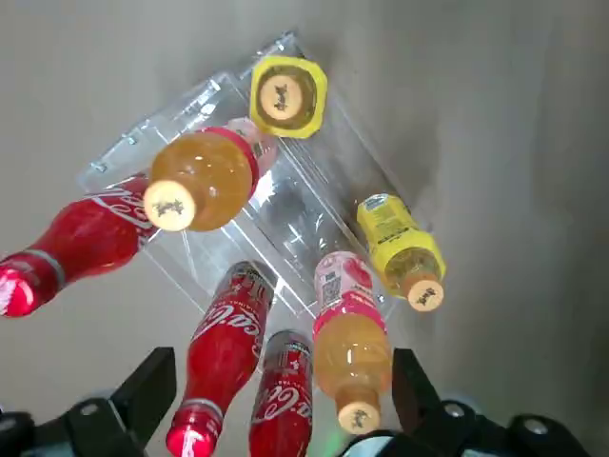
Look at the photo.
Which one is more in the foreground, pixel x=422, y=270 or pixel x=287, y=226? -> pixel x=422, y=270
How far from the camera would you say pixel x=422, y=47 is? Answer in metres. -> 0.432 metres
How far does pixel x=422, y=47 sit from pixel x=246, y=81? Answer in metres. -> 0.213 metres
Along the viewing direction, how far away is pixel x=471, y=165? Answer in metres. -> 0.477 metres
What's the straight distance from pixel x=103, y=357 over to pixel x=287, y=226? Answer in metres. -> 0.389 metres
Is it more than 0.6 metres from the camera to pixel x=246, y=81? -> nope
